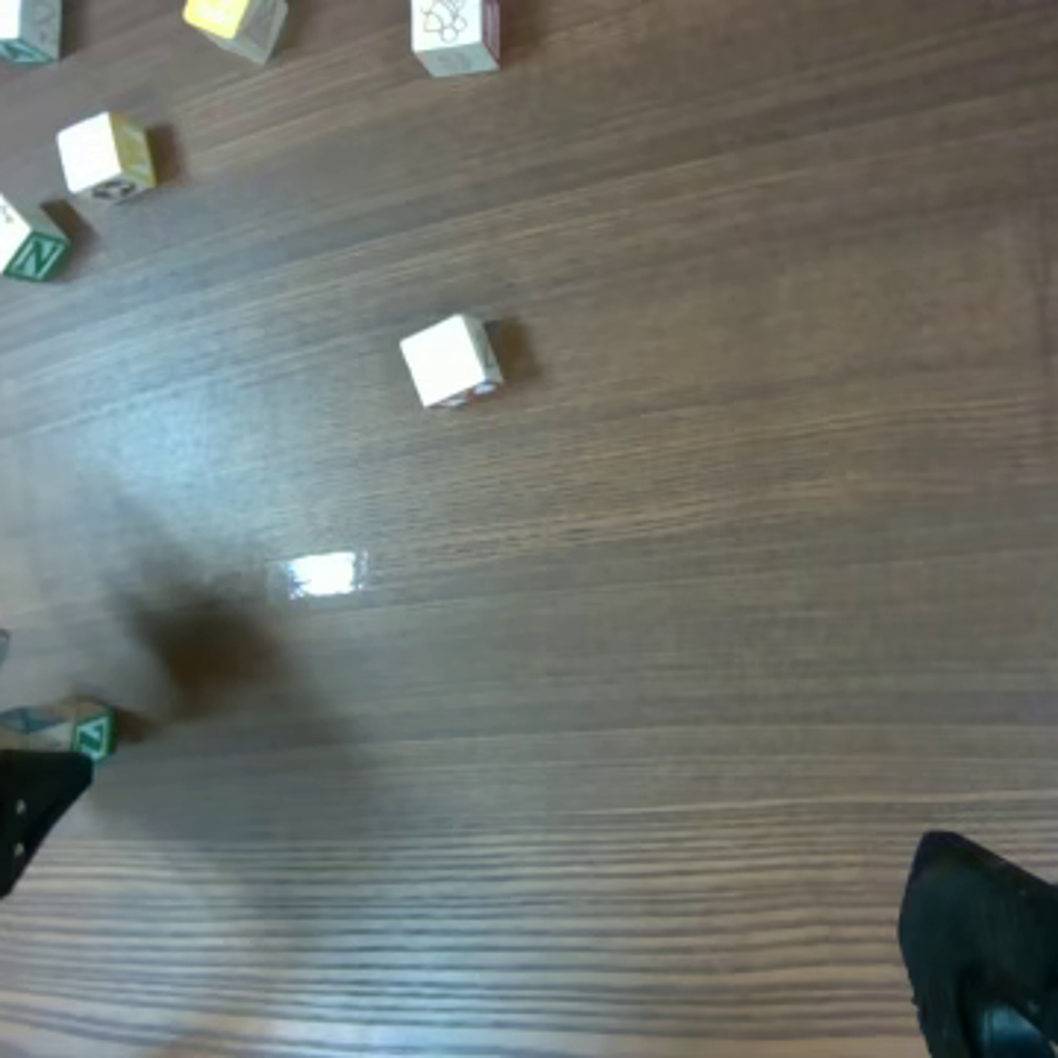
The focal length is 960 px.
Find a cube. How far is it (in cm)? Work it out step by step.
Location: (448, 351)
Opposite edges: (412, 378), (489, 348)
Apparent span = √((489 - 412)² + (378 - 348)²) = 83 px
Physical span ≈ 3.5 cm
Depth = focal length × physical span / apparent span = 960 × 3.5 / 83 = 40.5 cm
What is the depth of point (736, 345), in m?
0.394
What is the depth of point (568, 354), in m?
0.417
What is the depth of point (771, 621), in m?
0.396
